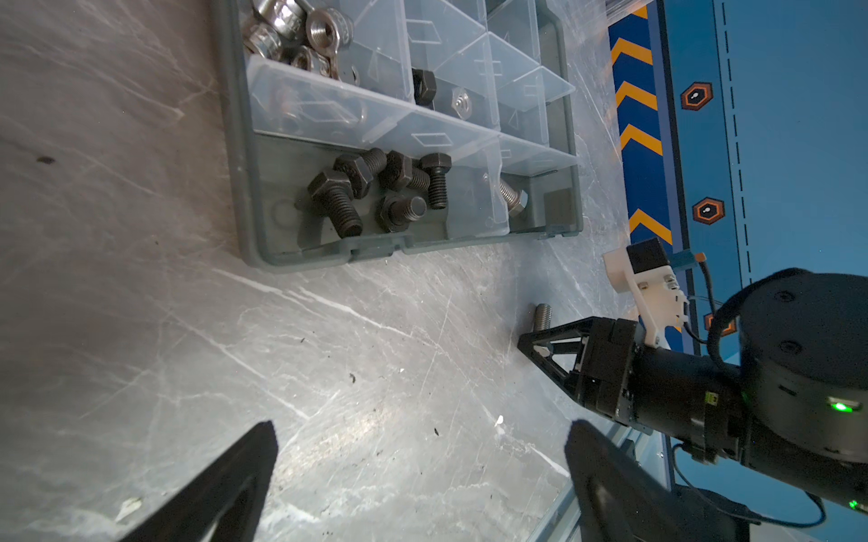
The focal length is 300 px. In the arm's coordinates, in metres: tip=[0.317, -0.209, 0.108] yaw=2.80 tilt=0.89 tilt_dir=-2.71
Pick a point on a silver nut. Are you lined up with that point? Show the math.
Silver nut: at (461, 103)
Spot straight below the gripper: (302, 382)
Offset right in the picture ≈ 0.092 m
Offset up in the picture ≈ 0.172 m
Picture right, in the arm's axes = (cos(yaw), sin(yaw)) = (cos(2.80), sin(2.80)) = (-0.942, 0.335)
Picture up, in the arm's axes = (-sin(yaw), cos(yaw)) = (-0.335, -0.942)
Move = offset right × picture right + offset up × picture up = 0.092 × (-0.942, 0.335) + 0.172 × (-0.335, -0.942) = (-0.144, -0.131) m
Goal = tip + move = (0.317, -0.209) + (-0.144, -0.131) = (0.173, -0.340) m
Length of the move = √((-0.144)² + (-0.131)²) = 0.195 m
Lined up (within 0.02 m)? 0.195 ≥ 0.02, so no
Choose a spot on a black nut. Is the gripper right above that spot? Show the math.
Black nut: at (424, 87)
Spot straight below the gripper: (302, 382)
Offset right in the picture ≈ 0.067 m
Offset up in the picture ≈ 0.178 m
Picture right, in the arm's axes = (cos(yaw), sin(yaw)) = (cos(2.80), sin(2.80)) = (-0.942, 0.335)
Picture up, in the arm's axes = (-sin(yaw), cos(yaw)) = (-0.335, -0.942)
Move = offset right × picture right + offset up × picture up = 0.067 × (-0.942, 0.335) + 0.178 × (-0.335, -0.942) = (-0.123, -0.145) m
Goal = tip + move = (0.317, -0.209) + (-0.123, -0.145) = (0.194, -0.354) m
Length of the move = √((-0.123)² + (-0.145)²) = 0.190 m
Lined up (within 0.02 m)? 0.190 ≥ 0.02, so no
